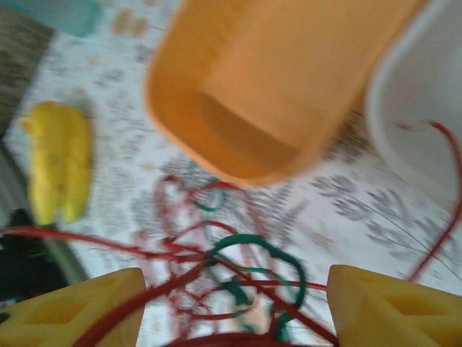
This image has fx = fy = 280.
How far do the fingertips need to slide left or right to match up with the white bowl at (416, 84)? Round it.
Right 5 inches

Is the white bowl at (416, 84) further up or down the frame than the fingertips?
Up

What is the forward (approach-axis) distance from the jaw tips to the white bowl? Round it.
5 inches

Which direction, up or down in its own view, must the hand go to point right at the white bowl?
Up

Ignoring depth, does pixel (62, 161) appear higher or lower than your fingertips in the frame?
Higher

